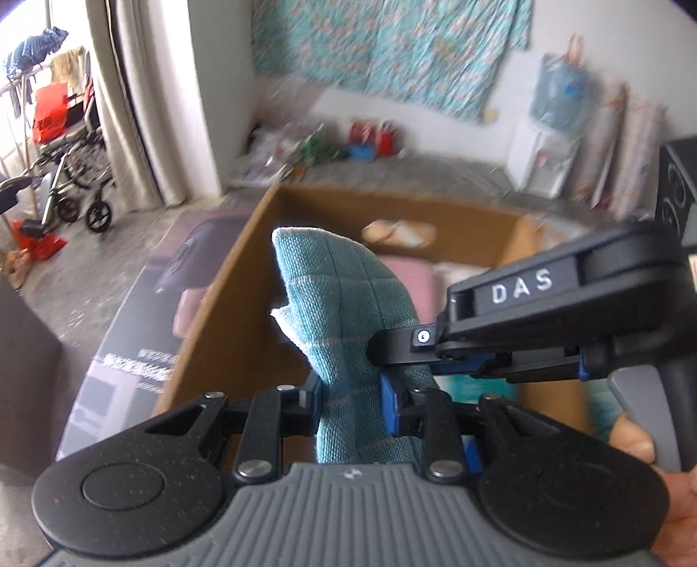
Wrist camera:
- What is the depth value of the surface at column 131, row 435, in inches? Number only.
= 2.4
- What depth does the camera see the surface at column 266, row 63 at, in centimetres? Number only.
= 131.2
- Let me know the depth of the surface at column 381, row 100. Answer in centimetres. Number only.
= 145.7
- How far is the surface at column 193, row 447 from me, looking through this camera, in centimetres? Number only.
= 6.5
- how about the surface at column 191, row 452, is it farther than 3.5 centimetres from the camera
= Yes
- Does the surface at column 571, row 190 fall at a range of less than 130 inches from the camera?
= Yes
